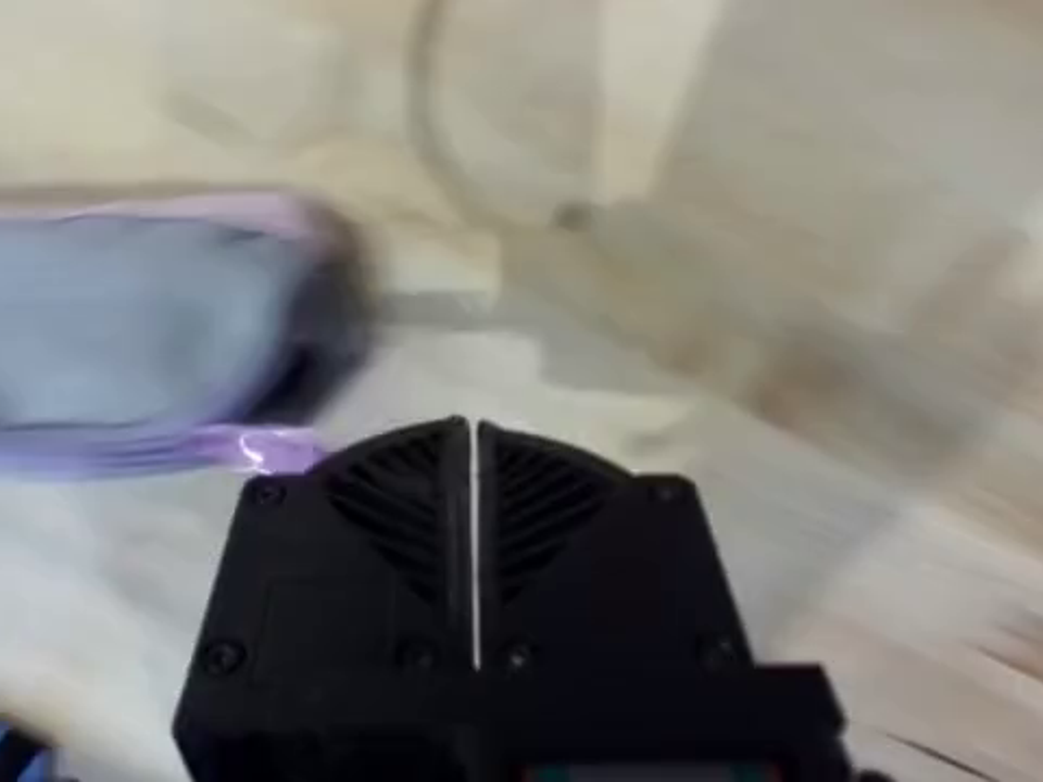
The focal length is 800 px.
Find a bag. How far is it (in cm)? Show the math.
Location: (48, 339)
Edge pixels: (59, 209), (63, 474)
Apparent size = sqrt((63 - 59)^2 + (474 - 209)^2) = 265 px
Actual size ≈ 8.5 cm
Distance from the camera = focal length * actual size / apparent size = 800 * 8.5 / 265 = 25.7 cm
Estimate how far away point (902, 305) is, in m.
0.253
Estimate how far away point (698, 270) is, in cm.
26.1
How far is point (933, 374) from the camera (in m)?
0.263
